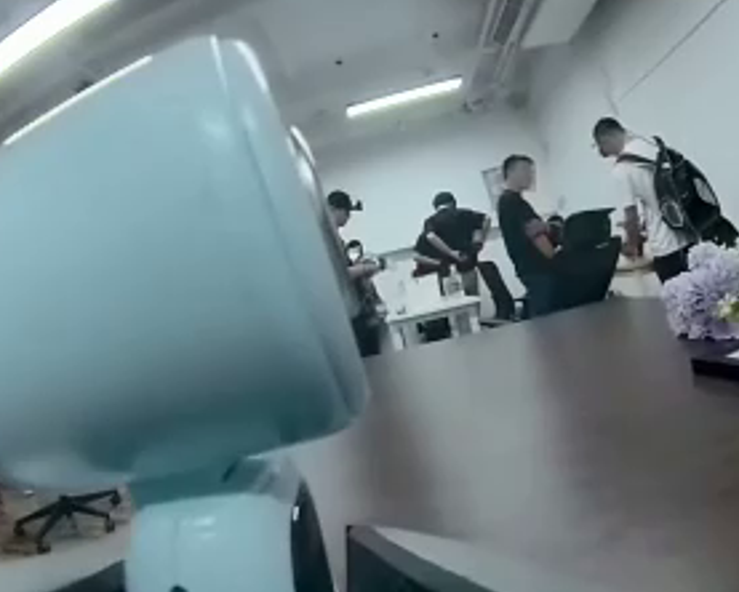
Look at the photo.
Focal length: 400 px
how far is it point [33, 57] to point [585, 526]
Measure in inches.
166.6
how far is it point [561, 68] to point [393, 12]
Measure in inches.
78.3
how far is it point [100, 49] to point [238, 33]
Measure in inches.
48.1
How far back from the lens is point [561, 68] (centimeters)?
413.7
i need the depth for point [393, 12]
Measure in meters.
3.479
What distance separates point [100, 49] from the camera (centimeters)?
261.4
